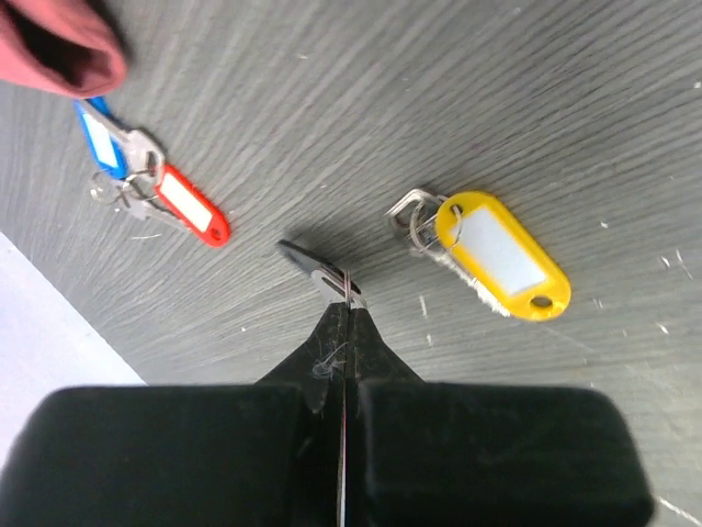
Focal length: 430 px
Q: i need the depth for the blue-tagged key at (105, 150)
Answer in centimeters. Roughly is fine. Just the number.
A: 21
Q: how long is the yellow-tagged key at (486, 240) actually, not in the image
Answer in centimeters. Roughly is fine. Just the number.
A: 5
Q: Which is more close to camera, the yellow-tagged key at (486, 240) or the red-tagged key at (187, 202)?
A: yellow-tagged key
